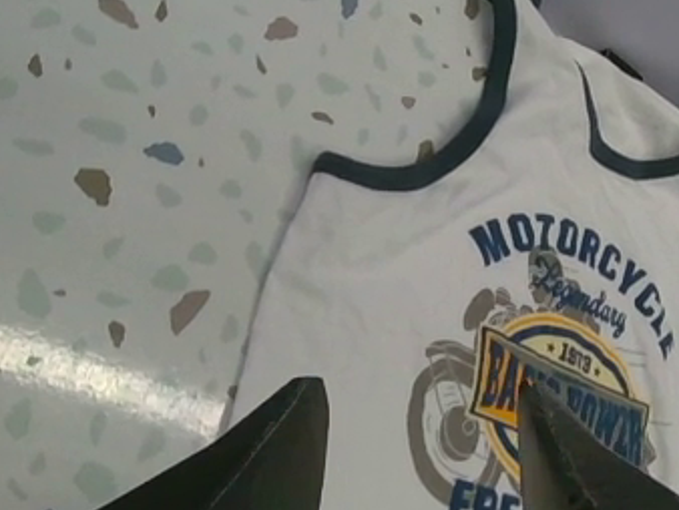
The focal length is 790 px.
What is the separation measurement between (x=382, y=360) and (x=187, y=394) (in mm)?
117

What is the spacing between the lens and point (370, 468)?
0.45m

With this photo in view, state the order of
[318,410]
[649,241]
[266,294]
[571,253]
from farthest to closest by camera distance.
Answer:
[649,241]
[571,253]
[266,294]
[318,410]

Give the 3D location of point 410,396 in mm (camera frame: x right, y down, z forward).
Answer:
(43, 85, 468)

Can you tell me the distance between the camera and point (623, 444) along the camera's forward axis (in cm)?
56.1

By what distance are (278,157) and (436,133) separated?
4.62 inches

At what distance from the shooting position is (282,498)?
10.8 cm

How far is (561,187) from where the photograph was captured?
0.56 m

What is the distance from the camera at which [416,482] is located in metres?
0.46

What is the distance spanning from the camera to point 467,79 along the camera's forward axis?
0.52 m

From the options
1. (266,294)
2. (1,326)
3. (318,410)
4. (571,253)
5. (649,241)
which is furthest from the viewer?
(649,241)

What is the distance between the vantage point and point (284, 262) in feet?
1.43

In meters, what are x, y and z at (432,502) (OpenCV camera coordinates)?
(0.056, 0.149, 0.467)

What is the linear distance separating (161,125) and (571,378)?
323 millimetres

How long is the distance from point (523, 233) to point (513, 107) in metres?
0.09

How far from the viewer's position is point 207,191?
41.9 centimetres

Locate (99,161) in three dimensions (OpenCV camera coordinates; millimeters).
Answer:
(-112, -44, 392)

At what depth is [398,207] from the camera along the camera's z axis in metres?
0.48

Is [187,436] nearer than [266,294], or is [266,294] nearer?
[187,436]

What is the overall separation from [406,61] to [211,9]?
128 millimetres

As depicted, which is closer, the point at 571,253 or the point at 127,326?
the point at 127,326

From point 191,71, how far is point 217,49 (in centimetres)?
2.1

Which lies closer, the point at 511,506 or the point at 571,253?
the point at 511,506
